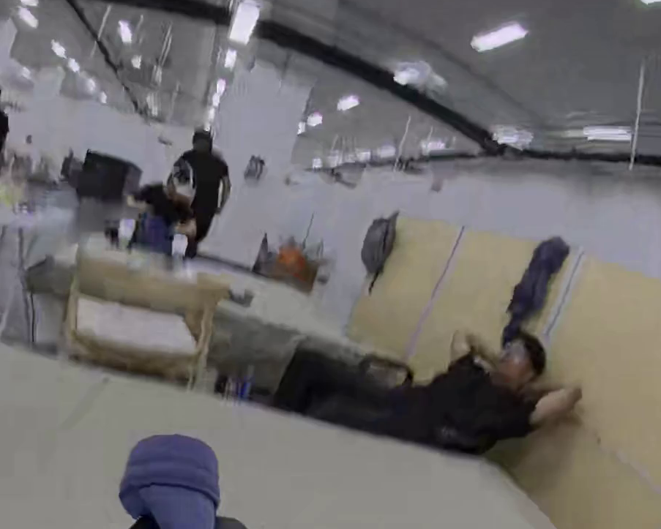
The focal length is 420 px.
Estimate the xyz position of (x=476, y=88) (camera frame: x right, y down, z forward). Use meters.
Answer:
(3.170, -3.625, 8.112)

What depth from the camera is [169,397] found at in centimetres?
93.4

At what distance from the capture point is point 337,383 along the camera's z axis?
157.8 cm

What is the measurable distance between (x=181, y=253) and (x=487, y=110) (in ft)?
25.470

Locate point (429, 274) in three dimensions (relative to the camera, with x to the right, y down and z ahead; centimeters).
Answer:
(69.5, 5.0, 292.6)

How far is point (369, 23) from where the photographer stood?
7.233 m

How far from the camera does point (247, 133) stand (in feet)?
21.393

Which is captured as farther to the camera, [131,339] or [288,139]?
[288,139]

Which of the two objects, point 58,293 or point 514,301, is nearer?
point 58,293

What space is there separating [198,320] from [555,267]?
5.652ft

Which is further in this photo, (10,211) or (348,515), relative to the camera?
(10,211)

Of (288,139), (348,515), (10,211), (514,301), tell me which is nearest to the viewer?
(348,515)

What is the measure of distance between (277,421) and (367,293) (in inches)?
101.66

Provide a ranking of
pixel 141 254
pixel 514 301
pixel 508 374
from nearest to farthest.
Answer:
pixel 508 374, pixel 514 301, pixel 141 254

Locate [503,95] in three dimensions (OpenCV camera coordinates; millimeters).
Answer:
(3838, -3584, 8238)

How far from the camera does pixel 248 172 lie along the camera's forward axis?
21.678 feet

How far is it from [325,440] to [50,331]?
1.617 meters

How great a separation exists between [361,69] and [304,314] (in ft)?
16.888

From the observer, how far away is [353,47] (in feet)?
22.158

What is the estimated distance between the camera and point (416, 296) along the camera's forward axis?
9.675 feet

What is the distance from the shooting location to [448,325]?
2.555 metres

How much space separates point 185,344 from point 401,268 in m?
2.137

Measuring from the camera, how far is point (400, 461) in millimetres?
1131
